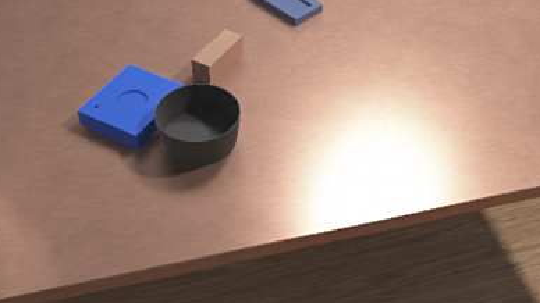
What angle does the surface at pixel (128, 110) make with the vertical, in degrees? 83
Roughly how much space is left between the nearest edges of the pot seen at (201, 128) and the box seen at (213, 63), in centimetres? 6.9
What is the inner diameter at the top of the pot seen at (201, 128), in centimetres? 13.5
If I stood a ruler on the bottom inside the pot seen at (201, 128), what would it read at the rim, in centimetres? 5.5
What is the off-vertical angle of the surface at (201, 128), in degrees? 90
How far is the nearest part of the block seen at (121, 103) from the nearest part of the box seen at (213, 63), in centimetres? 5.1
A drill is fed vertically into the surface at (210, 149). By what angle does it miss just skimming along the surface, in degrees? 7
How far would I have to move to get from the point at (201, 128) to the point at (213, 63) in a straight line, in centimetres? 13.6
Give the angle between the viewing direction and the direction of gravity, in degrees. 44
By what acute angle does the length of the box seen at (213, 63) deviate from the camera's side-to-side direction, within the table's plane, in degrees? 58
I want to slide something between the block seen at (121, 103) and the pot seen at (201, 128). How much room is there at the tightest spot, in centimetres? 0.9
